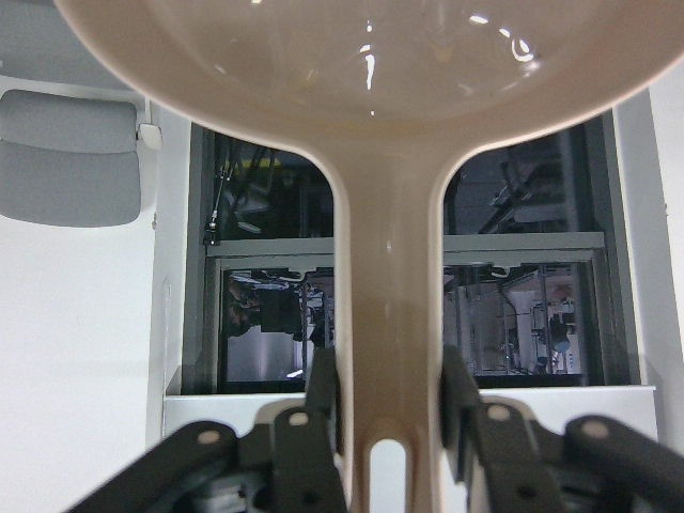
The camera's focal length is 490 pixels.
the cream dustpan seen at (374, 53) observed depth: 0.17 m
the point at (359, 289) observed depth: 0.14 m
the point at (206, 173) observed depth: 1.84 m
the point at (32, 213) observed depth: 1.38 m
the point at (18, 74) observed depth: 1.27 m
the point at (128, 143) observed depth: 1.42 m
the point at (43, 402) distance to camera: 1.45 m
the point at (372, 346) depth: 0.14 m
